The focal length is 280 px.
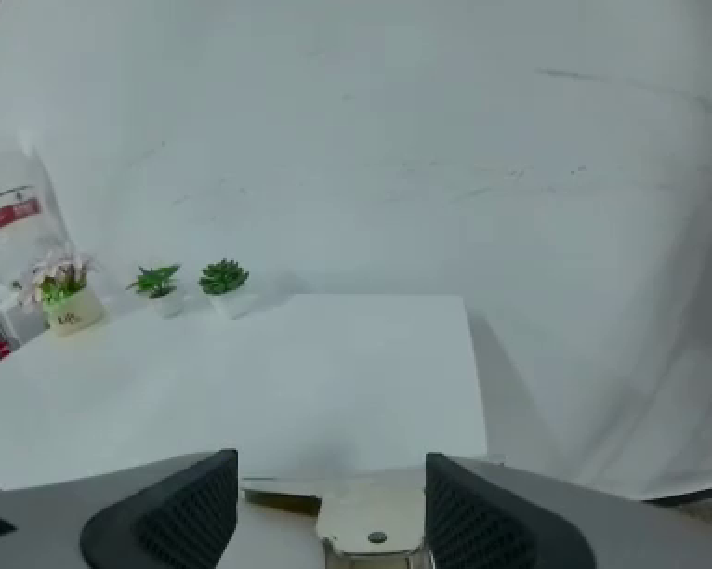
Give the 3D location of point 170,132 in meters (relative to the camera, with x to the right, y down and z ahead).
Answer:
(-0.360, -0.314, 0.464)

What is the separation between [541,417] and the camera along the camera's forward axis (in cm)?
49.7

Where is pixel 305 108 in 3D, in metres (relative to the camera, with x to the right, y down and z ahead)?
(-0.073, -0.276, 0.404)

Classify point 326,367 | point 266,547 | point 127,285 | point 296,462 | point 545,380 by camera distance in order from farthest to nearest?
point 127,285 → point 545,380 → point 326,367 → point 296,462 → point 266,547

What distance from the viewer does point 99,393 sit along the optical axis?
0.262m

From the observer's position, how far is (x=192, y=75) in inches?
16.19

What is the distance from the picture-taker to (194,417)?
228 mm

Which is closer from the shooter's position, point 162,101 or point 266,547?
point 266,547

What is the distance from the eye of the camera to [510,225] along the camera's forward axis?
1.308 feet

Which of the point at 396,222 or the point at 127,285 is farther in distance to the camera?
the point at 127,285

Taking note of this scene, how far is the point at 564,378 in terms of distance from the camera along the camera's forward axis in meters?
0.459

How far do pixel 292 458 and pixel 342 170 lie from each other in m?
0.395

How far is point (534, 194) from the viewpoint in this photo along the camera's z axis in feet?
1.225

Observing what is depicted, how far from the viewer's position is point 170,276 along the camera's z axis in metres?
0.436

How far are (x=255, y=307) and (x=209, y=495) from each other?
0.401 metres

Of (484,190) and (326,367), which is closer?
(326,367)

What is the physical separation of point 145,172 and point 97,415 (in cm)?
52.1

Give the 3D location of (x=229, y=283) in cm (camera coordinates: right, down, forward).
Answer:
(-18.3, -0.4, 38.4)

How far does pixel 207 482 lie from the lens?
5.8cm

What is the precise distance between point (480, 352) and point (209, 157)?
0.614m

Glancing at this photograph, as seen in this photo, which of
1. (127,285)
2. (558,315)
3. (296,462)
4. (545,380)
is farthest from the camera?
(127,285)

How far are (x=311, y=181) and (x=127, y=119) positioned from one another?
18.62 inches

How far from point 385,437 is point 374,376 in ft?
0.240
